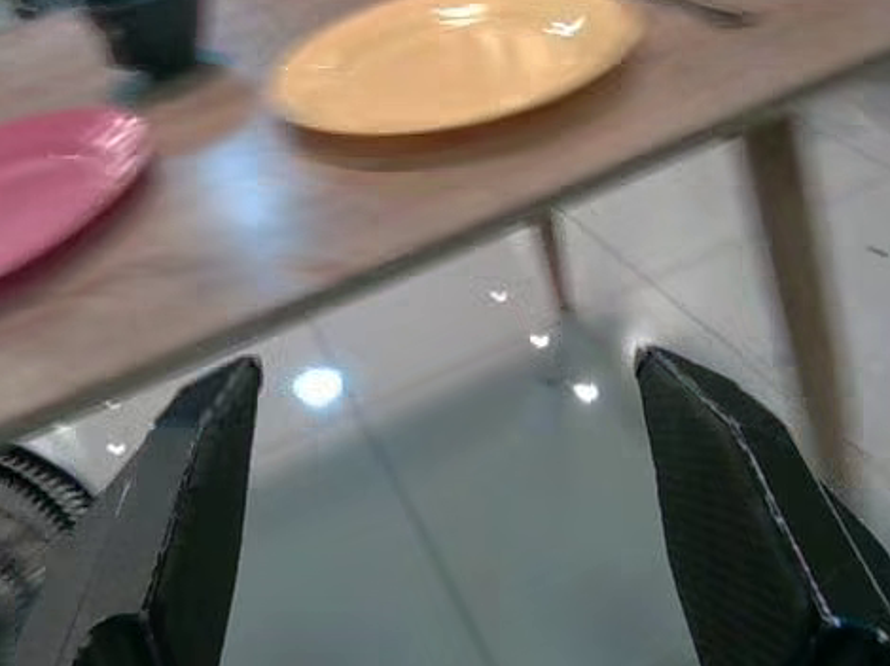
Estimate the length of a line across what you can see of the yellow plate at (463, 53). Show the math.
Actual size ≈ 20.1 cm
Edges: (275, 98), (633, 14)
Apparent size = √((633 − 275)² + (98 − 14)²) = 368 px
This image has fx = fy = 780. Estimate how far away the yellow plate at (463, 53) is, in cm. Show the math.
Depth = focal length × actual size / apparent size = 780 × 20.1 / 368 = 42.6 cm
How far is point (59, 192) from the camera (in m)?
0.434
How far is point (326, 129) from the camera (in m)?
0.390
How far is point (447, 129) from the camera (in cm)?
37.0
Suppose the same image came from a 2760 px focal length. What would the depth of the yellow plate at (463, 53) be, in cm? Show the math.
Depth = focal length × actual size / apparent size = 2760 × 20.1 / 368 = 150.8 cm
